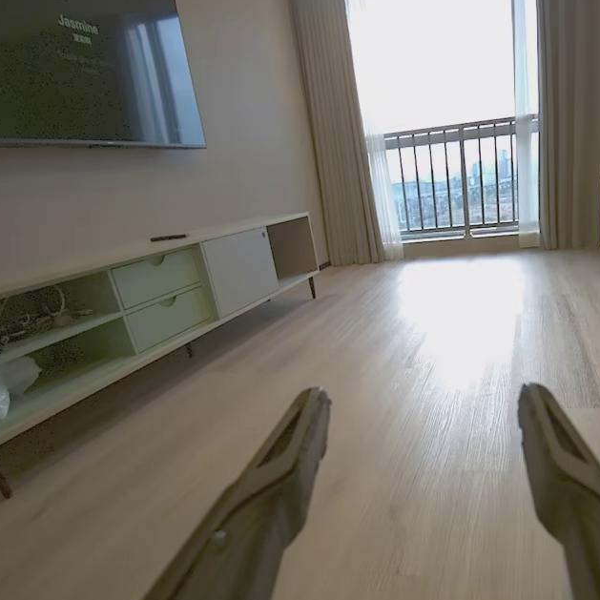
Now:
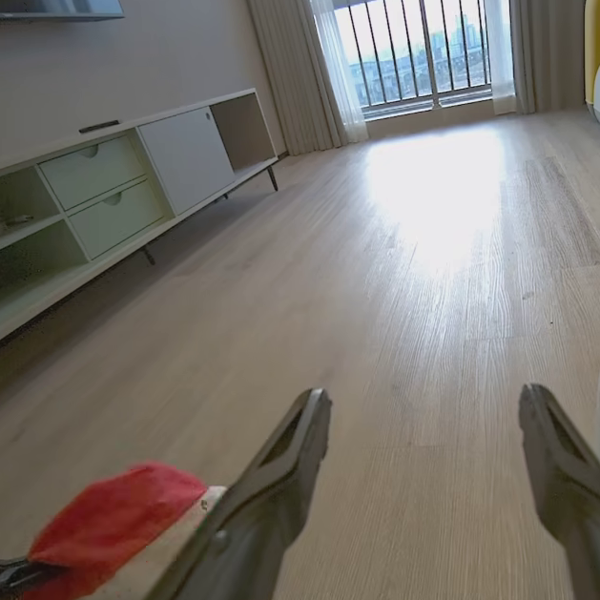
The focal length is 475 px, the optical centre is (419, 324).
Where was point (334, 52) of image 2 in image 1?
[382, 185]
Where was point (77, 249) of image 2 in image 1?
[128, 342]
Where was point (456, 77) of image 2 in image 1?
[487, 213]
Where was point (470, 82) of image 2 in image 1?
[500, 218]
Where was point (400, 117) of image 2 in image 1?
[433, 242]
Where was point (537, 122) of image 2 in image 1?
[557, 259]
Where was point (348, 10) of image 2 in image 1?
[398, 151]
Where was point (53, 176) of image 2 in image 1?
[121, 279]
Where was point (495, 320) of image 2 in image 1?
[494, 453]
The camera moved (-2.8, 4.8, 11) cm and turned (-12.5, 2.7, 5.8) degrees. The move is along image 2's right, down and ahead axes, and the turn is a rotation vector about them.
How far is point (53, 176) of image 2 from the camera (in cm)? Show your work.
Match in image 1: (121, 279)
Lens distortion: too large to triangulate
Depth by eye ≈ 124.1 cm
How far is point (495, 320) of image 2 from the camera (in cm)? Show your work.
Match in image 1: (494, 453)
Lens distortion: small
With the camera's turn undone = (494, 453) rotated by (12.5, -2.7, -5.8) degrees = (476, 339)
Disparity in x = 476 - 495 = -19 px
Pixels from centre = 476 - 419 = 57 px
Depth = (focal length × move right - pixels from centre × move ahead) / disparity = (475 × (-2.8) - 57 × 11) / (-19) = (-1330 - 627) / (-19) = -1957 / (-19) = 103.0 cm
